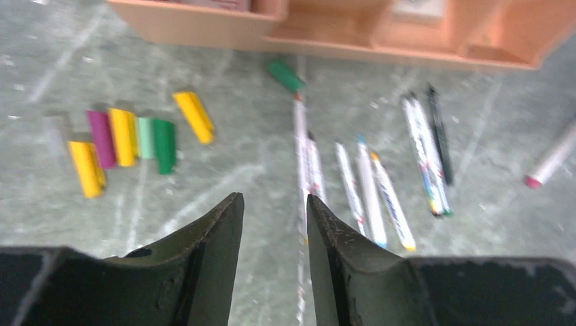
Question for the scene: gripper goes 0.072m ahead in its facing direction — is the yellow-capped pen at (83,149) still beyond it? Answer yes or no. No
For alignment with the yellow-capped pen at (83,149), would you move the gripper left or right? Going by the photo, left.
